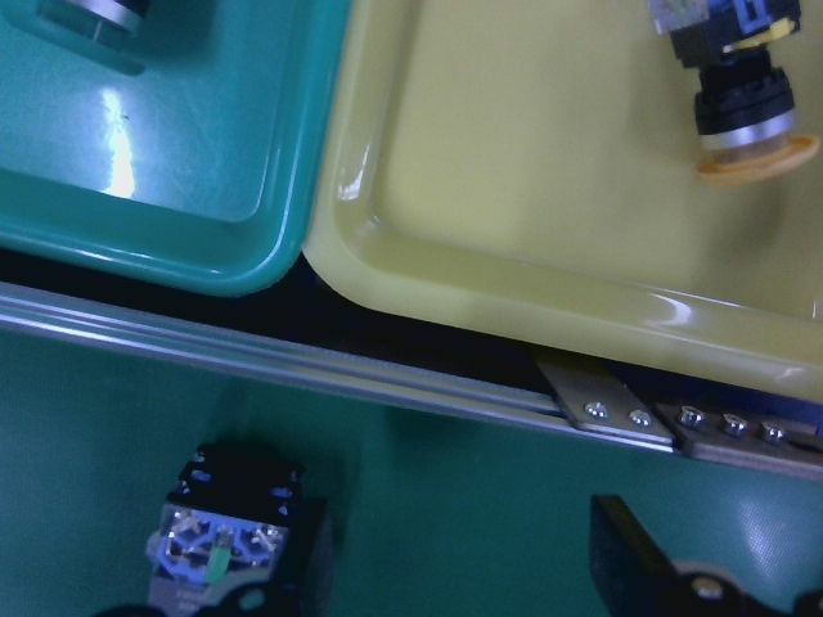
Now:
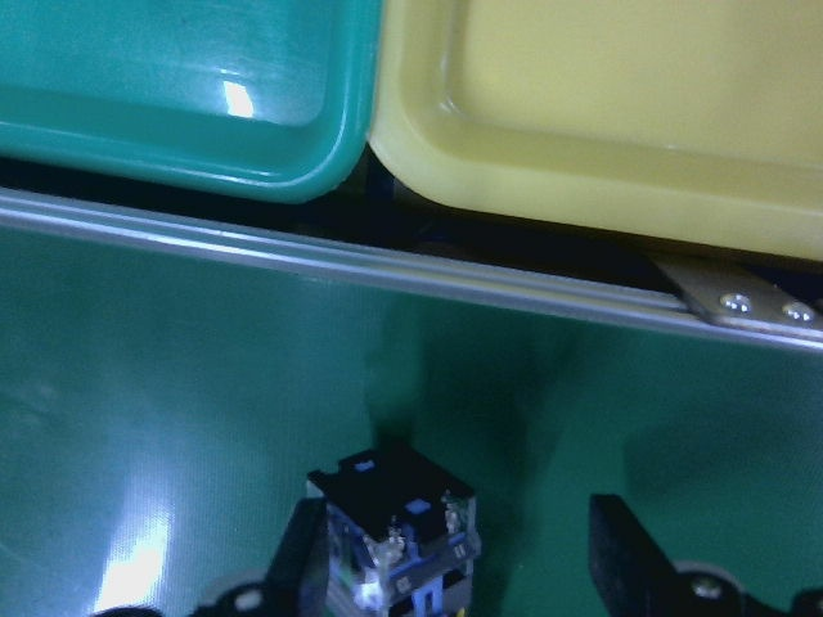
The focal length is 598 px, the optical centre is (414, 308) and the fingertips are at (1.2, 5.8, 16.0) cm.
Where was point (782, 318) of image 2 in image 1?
[629, 423]
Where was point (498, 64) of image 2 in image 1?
[415, 186]
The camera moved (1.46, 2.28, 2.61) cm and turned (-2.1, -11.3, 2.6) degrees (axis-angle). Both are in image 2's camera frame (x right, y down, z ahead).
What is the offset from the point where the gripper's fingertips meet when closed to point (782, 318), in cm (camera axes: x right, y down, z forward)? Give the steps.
Match in image 1: (629, 423)
Lens distortion: small
With the camera's turn undone = (629, 423) rotated by (2.1, 11.3, -2.6) degrees = (778, 397)
Shift in y = 397 - 318 = 79 px
Pixels from centre = 397 - 308 = 89 px
Depth = (focal length * move down - pixels from centre * move ahead) / shift = (598 * 2.28 - 89 * 2.61) / 79 = (1363.44 - 232.29) / 79 = 1131.15 / 79 = 14.3 cm
Right of the camera = (x - centre x) * depth / focal length = (782 - 414) * 14.3 / 598 = 8.8 cm
Down from the camera = (y - centre y) * depth / focal length = (318 - 308) * 14.3 / 598 = 0.2 cm
Offset = (right, down, depth) - fingertips = (8.8, 0.2, 14.3) - (1.2, 5.8, 16.0) = (7.6, -5.6, -1.7) cm
Between the fingers? no
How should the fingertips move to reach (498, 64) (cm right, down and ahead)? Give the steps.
Match in image 1: (415, 186)
Lens distortion: small
With the camera's turn undone = (415, 186) rotated by (2.1, 11.3, -2.6) degrees = (529, 158)
Shift in y = 158 - 64 = 94 px
Pixels from centre = 158 - 308 = -150 px
Depth = (focal length * move down - pixels from centre * move ahead) / shift = (598 * 2.28 - (-150) * 2.61) / 94 = (1363.44 - (-391.5)) / 94 = 1754.94 / 94 = 18.7 cm
Right of the camera = (x - centre x) * depth / focal length = (498 - 414) * 18.7 / 598 = 2.6 cm
Down from the camera = (y - centre y) * depth / focal length = (64 - 308) * 18.7 / 598 = -7.6 cm
Offset = (right, down, depth) - fingertips = (2.6, -7.6, 18.7) - (1.2, 5.8, 16.0) = (1.4, -13.4, 2.7) cm
Between the fingers? no
